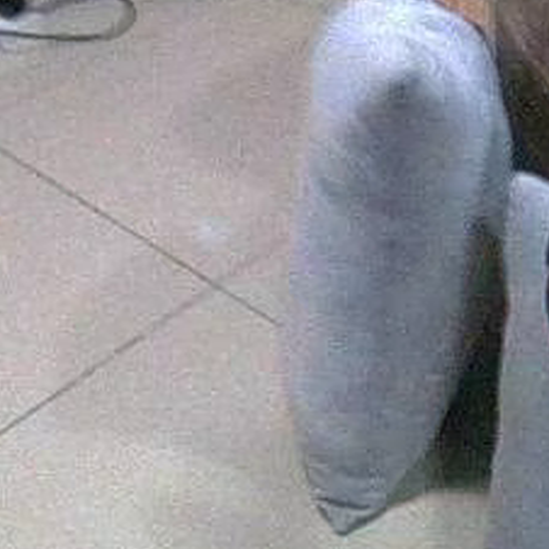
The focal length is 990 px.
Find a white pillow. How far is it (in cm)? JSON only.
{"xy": [387, 227], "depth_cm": 66.2}
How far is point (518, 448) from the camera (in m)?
0.511
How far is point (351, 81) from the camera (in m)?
0.631
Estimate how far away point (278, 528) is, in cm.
80.8
